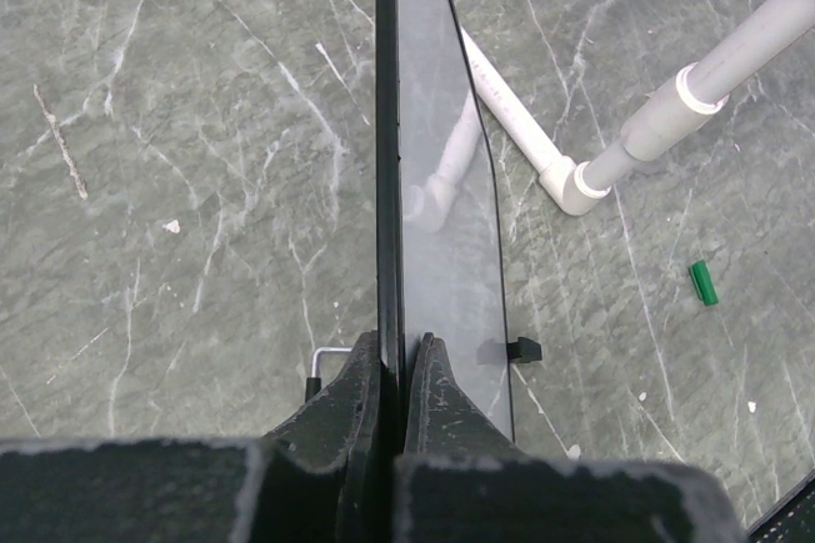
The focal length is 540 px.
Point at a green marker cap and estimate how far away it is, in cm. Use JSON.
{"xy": [703, 282], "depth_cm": 48.4}
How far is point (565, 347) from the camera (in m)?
0.447
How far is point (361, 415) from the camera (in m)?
0.089
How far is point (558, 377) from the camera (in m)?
0.438
